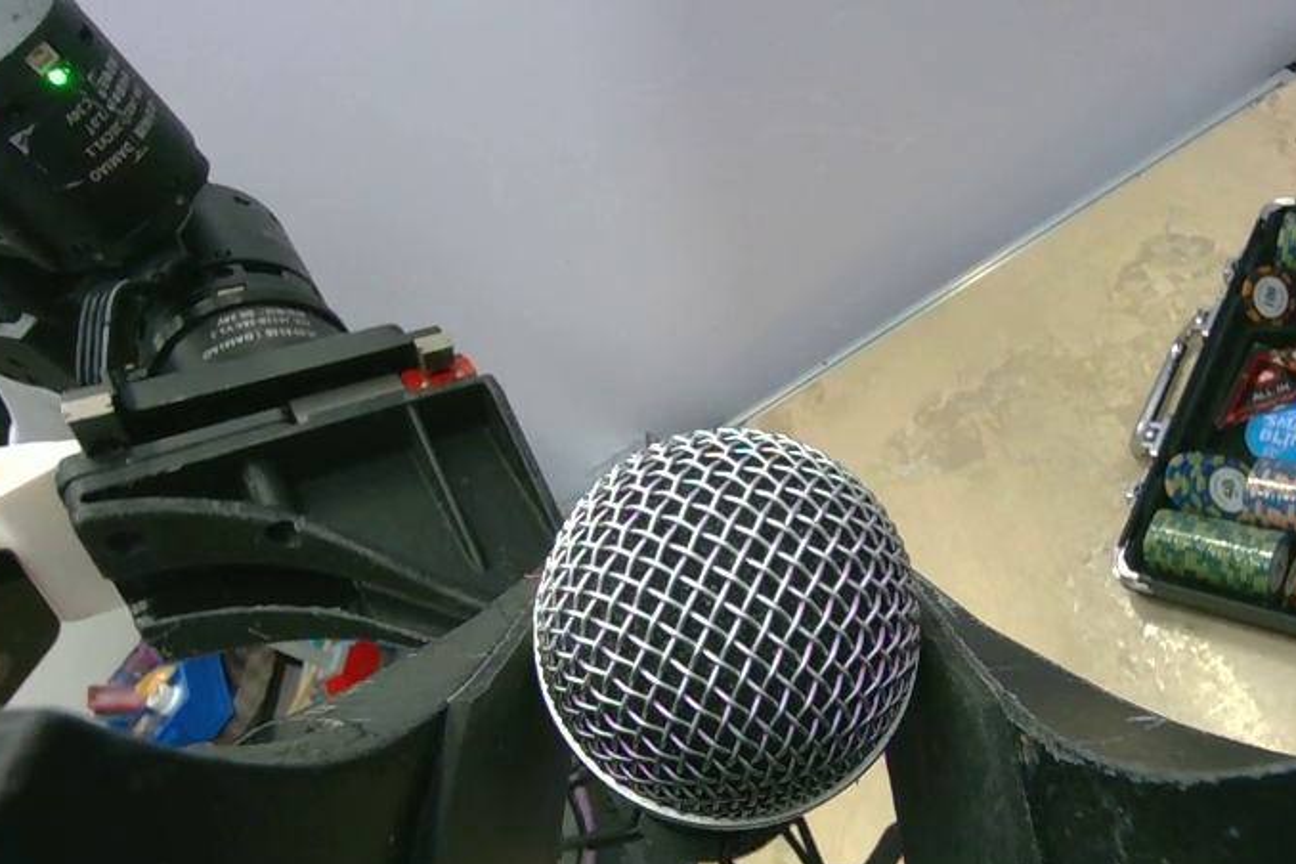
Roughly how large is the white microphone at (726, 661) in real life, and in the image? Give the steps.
Actual size: about 4.8 cm
Opposite edges: (726, 429), (726, 830)
Size in pixels = 830 - 429 = 401 px
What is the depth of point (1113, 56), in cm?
68.4
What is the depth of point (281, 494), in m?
0.198
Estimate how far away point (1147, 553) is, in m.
0.494
